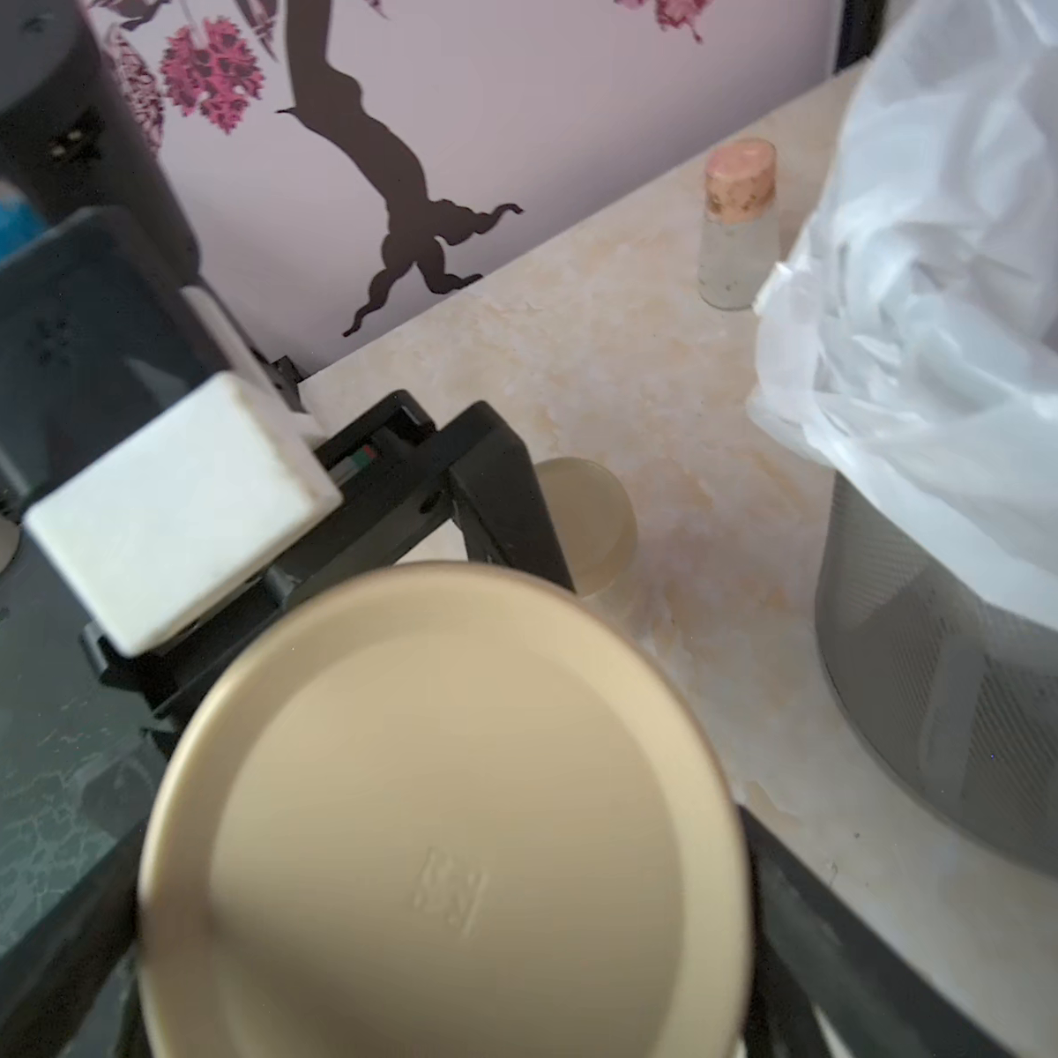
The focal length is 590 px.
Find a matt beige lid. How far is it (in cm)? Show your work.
Position in the image: (442, 868)
Edges: (154, 810), (733, 810)
Span in pixels = 733 - 154 = 579 px
Physical span ≈ 7.7 cm
Distance = focal length * physical span / span in pixels = 590 * 7.7 / 579 = 7.8 cm
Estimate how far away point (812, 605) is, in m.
0.380
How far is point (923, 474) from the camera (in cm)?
14.6
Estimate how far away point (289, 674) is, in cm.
8.4
